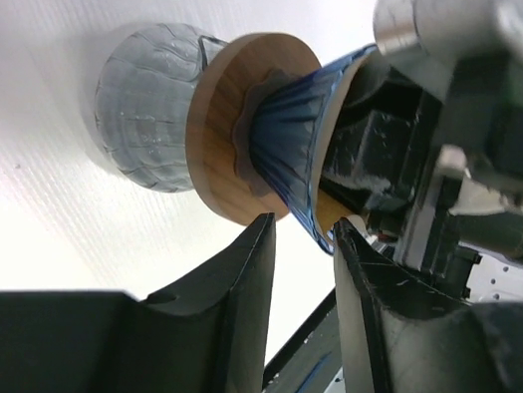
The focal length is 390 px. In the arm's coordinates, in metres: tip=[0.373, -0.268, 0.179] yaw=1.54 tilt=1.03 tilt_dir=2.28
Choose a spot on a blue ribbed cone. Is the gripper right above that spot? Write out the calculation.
Blue ribbed cone: at (293, 120)
Going straight down, the gripper lands at: (223, 200)
Error right in the picture ≈ 0.010 m
Error up in the picture ≈ 0.038 m
Picture right, in the arm's axes = (cos(yaw), sin(yaw)) = (cos(1.54), sin(1.54)) = (0.031, 1.000)
Picture up, in the arm's axes = (-sin(yaw), cos(yaw)) = (-1.000, 0.031)
Move = error right × picture right + error up × picture up = 0.010 × (0.031, 1.000) + 0.038 × (-1.000, 0.031) = (-0.038, 0.011) m
Goal = tip + move = (0.373, -0.268) + (-0.038, 0.011) = (0.335, -0.257) m
Distance to move = √((-0.038)² + 0.011²) = 0.040 m
Lined up (within 0.02 m)? 0.040 ≥ 0.02, so no
